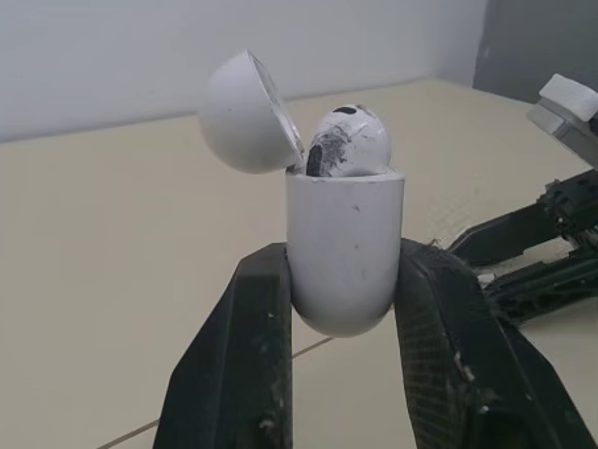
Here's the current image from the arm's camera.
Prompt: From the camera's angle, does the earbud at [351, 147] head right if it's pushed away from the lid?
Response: yes

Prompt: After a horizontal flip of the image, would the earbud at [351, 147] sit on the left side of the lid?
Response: yes

